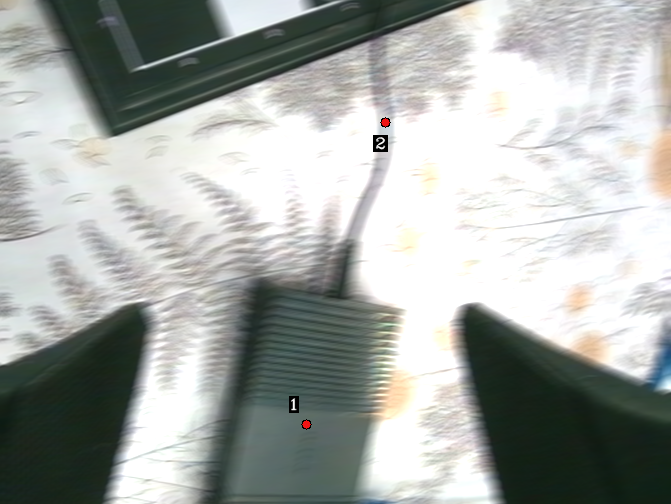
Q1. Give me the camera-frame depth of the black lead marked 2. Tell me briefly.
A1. About 9.2 in.

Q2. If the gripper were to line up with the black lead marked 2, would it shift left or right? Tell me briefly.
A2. My answer: right.

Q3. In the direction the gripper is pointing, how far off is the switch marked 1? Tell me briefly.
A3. Looks like 0.3 in.

